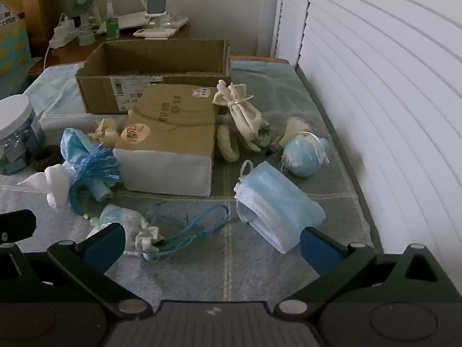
the cardboard box located at (165, 152) breadth	4 inches
est. distance the cardboard box located at (165, 152) to the white-lidded jar located at (7, 132)	8 inches
